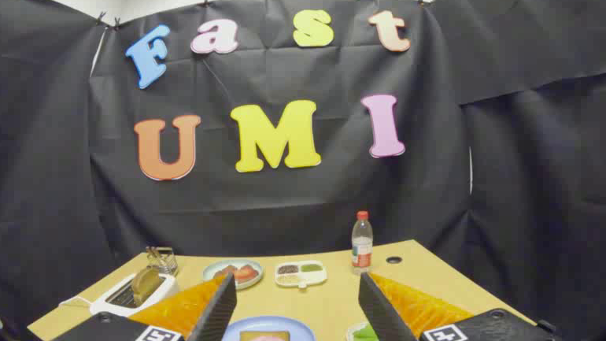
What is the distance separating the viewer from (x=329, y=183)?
3.484 ft

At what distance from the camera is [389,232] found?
3.576 feet

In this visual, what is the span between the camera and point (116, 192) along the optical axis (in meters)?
0.95

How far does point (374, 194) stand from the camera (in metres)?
1.07

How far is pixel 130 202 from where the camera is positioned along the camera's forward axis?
3.161 ft

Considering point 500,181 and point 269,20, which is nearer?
point 500,181

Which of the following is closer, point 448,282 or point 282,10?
point 448,282

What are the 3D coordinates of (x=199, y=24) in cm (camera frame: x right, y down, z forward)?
(-53.1, -84.6, 100.3)

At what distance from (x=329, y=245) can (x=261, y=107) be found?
741 mm

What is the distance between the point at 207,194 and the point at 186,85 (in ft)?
1.91

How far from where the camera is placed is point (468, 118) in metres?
0.99

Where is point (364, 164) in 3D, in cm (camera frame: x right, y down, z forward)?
(26.3, -2.6, 106.1)

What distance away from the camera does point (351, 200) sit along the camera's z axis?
1.07 m

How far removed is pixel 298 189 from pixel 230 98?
1.774ft

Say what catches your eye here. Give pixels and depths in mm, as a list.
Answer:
- white divided dish [301, 273]: 738 mm
- red-capped bottle [362, 241]: 704 mm
- small white tray [353, 339]: 402 mm
- blue plate [301, 332]: 420 mm
- small metal rack [161, 259]: 679 mm
- white toaster [134, 294]: 337 mm

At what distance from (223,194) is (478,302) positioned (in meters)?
1.01

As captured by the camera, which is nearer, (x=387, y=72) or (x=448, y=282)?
(x=448, y=282)

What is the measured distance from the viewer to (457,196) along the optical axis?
1.03 metres
